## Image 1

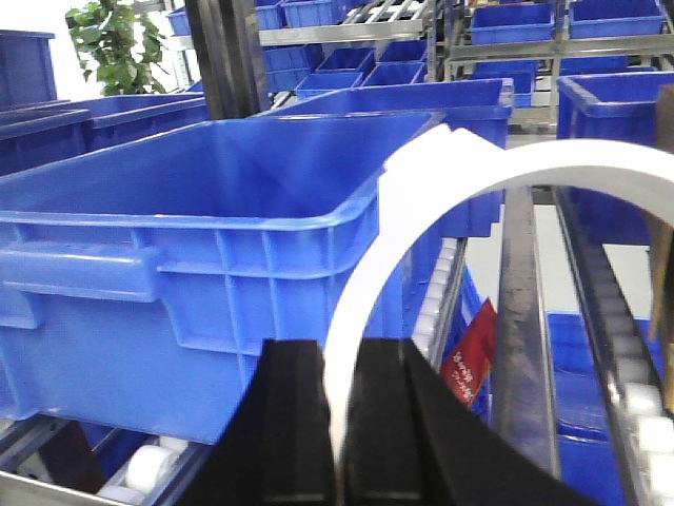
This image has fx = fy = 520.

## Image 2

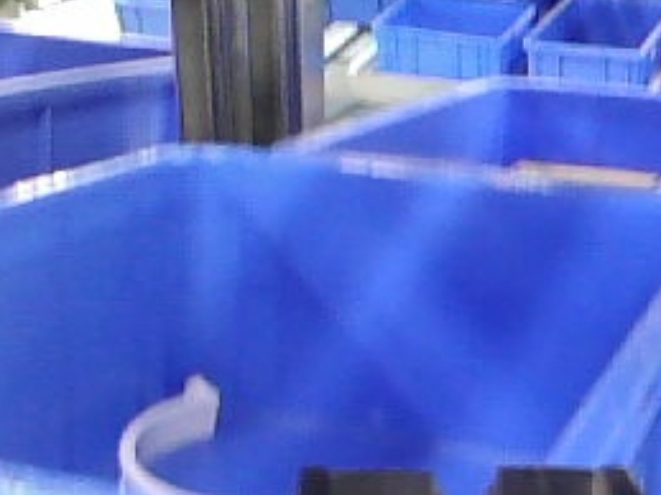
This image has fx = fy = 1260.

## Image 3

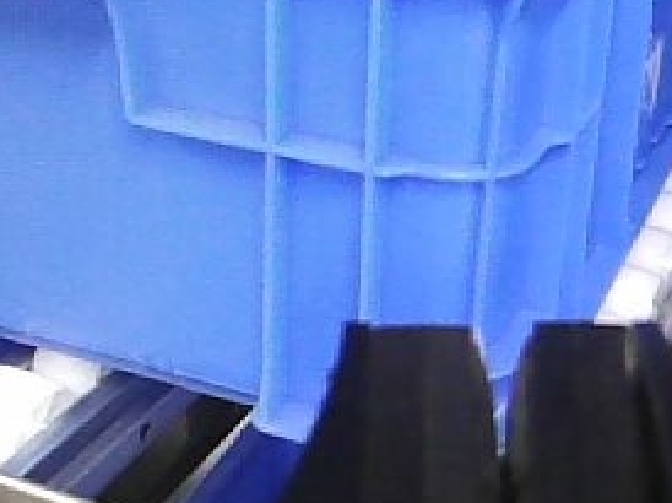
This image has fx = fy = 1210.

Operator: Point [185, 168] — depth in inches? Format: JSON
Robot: {"value_in": 12.5}
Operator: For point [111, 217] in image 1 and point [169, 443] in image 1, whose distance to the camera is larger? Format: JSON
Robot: {"value": "point [169, 443] in image 1"}
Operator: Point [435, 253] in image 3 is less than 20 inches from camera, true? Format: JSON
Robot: {"value": true}
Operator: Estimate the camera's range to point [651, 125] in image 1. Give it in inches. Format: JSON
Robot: {"value_in": 23.1}
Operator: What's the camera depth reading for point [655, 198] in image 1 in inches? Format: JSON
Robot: {"value_in": 4.4}
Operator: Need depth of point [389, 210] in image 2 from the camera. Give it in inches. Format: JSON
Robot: {"value_in": 27.1}
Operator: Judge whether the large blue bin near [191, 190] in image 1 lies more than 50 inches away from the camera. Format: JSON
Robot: {"value": false}
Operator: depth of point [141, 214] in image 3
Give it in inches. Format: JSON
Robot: {"value_in": 13.1}
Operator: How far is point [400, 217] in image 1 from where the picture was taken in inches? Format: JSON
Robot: {"value_in": 3.8}
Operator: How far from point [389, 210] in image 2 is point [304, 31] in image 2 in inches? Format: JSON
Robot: {"value_in": 15.1}
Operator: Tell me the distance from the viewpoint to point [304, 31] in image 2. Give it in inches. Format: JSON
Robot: {"value_in": 40.7}
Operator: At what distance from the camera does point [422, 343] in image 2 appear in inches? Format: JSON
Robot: {"value_in": 27.4}
